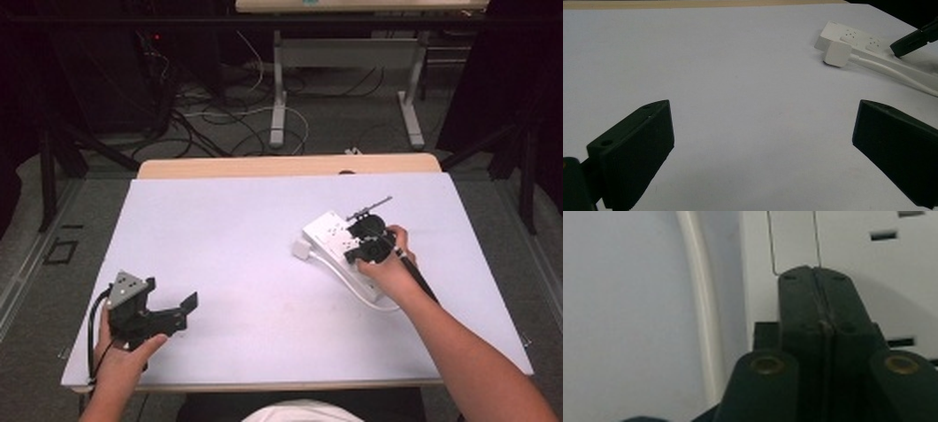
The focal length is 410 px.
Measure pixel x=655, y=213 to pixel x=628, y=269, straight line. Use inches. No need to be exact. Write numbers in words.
one inch
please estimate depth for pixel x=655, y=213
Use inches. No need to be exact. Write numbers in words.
six inches
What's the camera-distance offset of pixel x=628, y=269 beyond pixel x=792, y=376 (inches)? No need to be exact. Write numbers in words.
three inches
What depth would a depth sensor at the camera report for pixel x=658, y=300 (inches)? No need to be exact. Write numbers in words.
six inches
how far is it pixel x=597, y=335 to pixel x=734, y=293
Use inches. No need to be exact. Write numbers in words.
two inches
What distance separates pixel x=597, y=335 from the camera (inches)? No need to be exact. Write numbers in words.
six inches
